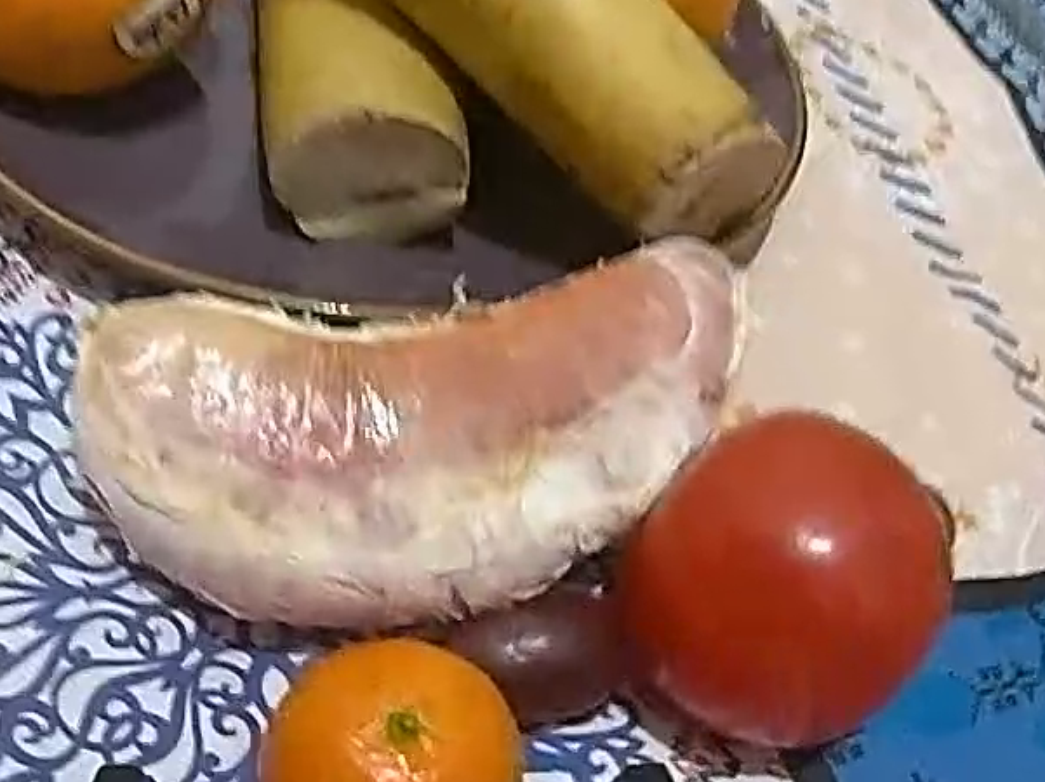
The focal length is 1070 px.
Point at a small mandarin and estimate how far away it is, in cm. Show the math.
Position in the image: (386, 767)
Edge pixels: (260, 776), (522, 768)
Size in pixels = √((522 - 260)² + (776 - 768)²) = 262 px
Actual size ≈ 3.3 cm
Depth = focal length · actual size / size in pixels = 1070 · 3.3 / 262 = 13.5 cm
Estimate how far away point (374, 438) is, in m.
0.149
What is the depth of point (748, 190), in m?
0.176
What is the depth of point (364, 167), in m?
0.175
